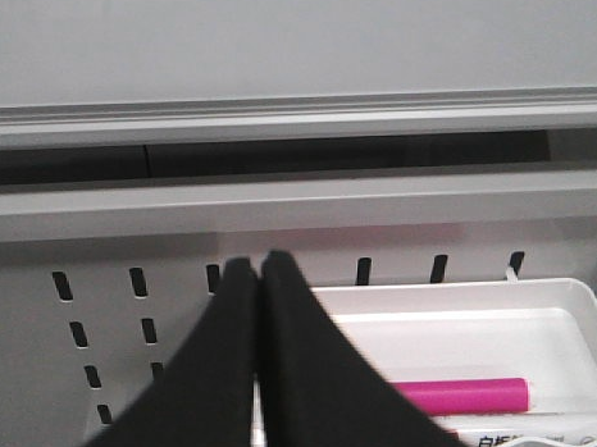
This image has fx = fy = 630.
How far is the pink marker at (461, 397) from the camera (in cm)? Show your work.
Actual size ≈ 1.6 cm
Edges: (461, 379), (461, 413)
Size in pixels = 413 - 379 = 34 px
Depth = focal length · actual size / size in pixels = 630 · 1.6 / 34 = 29.6 cm
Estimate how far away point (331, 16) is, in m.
0.270
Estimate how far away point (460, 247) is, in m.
0.324
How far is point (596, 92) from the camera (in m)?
0.292
